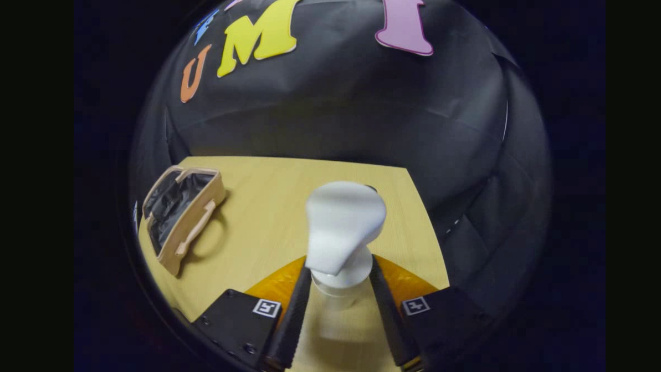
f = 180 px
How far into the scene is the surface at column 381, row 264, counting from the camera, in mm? The surface at column 381, row 264 sits about 120 mm away.
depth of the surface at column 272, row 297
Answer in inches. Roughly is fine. 3 in or so.
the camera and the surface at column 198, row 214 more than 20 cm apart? Yes
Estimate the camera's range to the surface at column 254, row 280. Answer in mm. I'd estimate 230 mm.
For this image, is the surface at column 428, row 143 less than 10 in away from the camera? No
